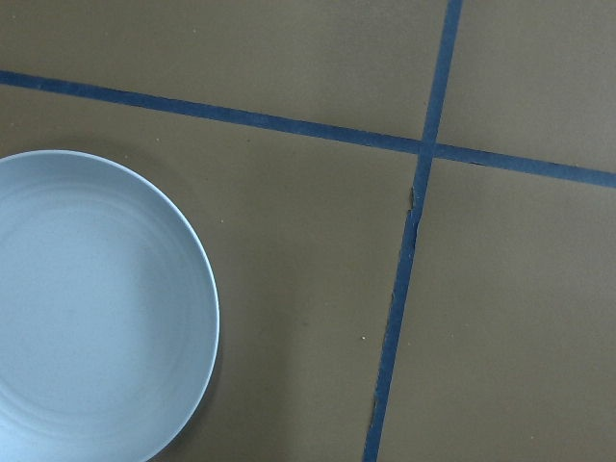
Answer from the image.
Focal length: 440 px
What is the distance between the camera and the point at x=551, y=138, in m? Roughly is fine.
0.32
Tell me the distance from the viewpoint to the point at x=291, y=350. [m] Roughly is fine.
0.32
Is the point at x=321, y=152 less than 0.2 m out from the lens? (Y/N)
N
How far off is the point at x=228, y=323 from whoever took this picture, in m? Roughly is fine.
0.33
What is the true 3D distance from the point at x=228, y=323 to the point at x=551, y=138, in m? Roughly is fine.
0.27
